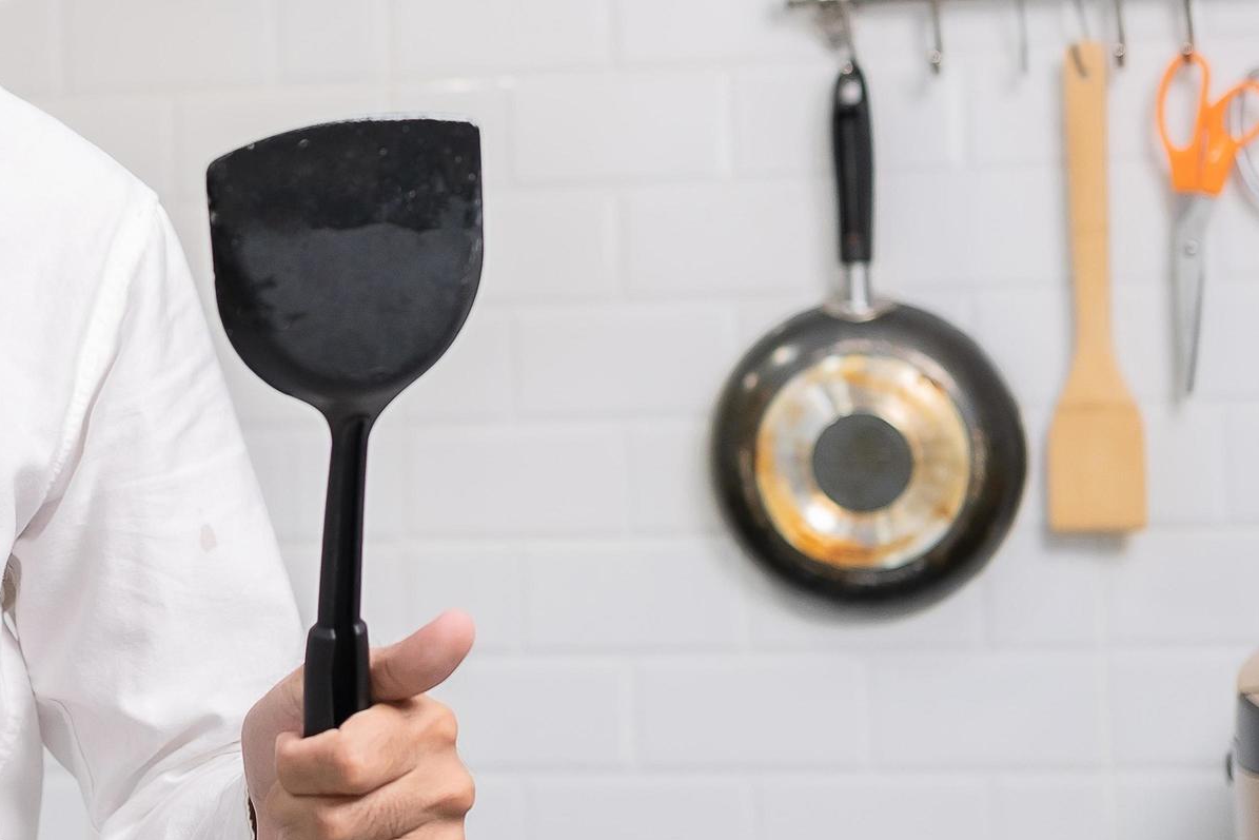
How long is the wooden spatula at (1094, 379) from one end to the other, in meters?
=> approx. 0.335 m
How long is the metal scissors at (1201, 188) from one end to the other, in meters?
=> approx. 0.230 m
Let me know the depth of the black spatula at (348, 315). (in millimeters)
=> approx. 1178 mm
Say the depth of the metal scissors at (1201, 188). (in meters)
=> approx. 2.241 m
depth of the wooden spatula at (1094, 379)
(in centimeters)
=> approx. 225.8 cm
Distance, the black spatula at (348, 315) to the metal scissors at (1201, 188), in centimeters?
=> approx. 123.6 cm
